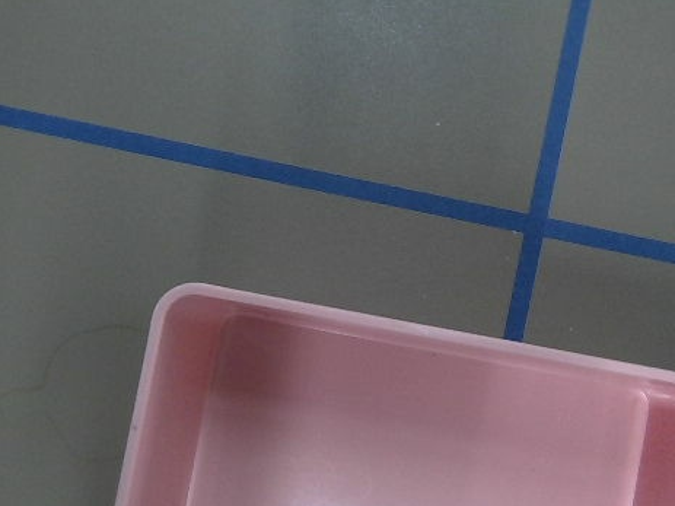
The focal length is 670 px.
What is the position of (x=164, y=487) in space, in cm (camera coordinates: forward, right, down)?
(28.2, -7.4, 10.0)

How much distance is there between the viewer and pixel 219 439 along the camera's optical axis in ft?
1.092

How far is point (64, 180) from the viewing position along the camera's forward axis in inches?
13.53

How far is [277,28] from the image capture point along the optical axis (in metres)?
0.352

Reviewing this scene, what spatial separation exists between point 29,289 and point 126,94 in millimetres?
111

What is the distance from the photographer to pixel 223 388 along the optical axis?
1.098ft

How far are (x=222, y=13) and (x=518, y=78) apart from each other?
0.511ft

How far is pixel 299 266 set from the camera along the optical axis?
1.126 feet

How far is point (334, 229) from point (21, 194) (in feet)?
0.527

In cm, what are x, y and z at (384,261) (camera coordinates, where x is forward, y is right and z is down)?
(34.5, 2.4, 0.5)

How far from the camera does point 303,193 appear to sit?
34.6 centimetres

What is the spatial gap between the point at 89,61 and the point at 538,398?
286 millimetres

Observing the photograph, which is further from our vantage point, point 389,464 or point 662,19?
point 662,19

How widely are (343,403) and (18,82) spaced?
9.18 inches

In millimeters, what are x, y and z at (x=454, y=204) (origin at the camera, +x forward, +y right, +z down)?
(348, 60, -24)

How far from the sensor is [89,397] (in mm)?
335

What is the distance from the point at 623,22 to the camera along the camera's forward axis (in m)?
0.357

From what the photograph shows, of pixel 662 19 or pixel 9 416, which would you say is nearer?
pixel 9 416

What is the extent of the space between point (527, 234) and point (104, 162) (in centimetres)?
21.9

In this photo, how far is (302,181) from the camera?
1.137 feet

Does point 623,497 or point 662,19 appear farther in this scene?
point 662,19
